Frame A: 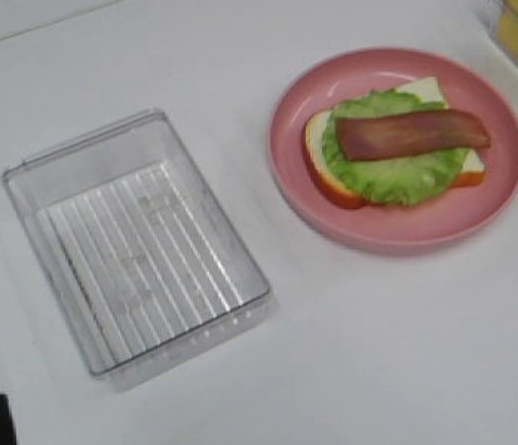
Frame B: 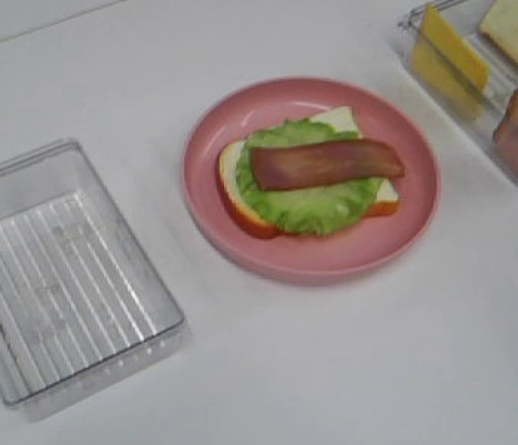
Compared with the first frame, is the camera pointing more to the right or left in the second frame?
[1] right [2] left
1
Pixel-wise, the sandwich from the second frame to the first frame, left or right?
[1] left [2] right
2
